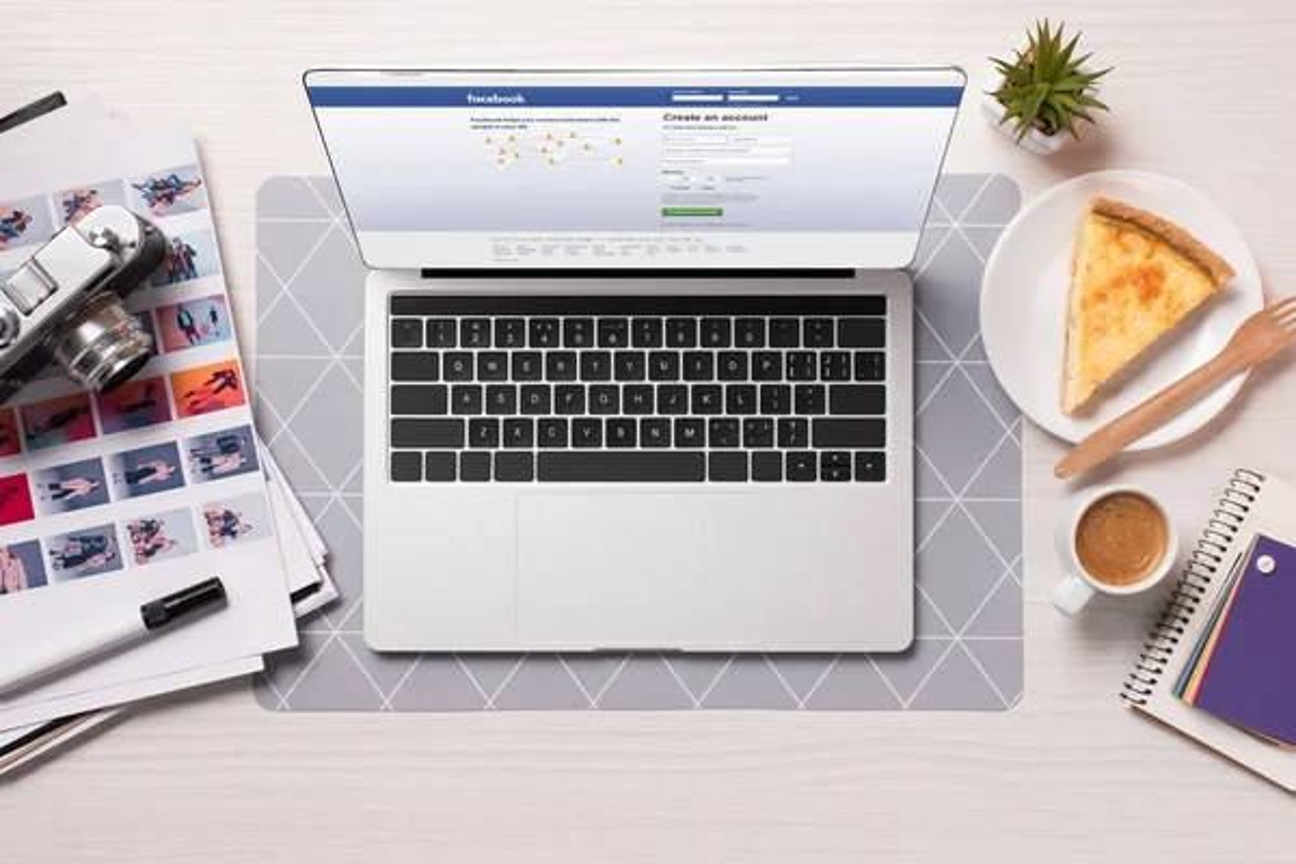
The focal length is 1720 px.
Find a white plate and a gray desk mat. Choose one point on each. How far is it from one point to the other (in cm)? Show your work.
White plate: at (1046, 307), depth ≈ 97.1 cm
Gray desk mat: at (655, 681), depth ≈ 97.6 cm
Offset across the image ≈ 30.5 cm
Depth offset = 97.6 - 97.1 = 0.5 cm
Total distance = √(offset across the image² + depth offset²) = √(30.5² + 0.5²) = 30.5 cm
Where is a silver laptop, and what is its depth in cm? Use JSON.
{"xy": [636, 355], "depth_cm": 96.0}
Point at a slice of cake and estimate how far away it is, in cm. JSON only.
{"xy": [1128, 290], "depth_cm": 96.0}
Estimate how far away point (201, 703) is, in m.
0.97
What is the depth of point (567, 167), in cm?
88.5
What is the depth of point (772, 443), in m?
0.96
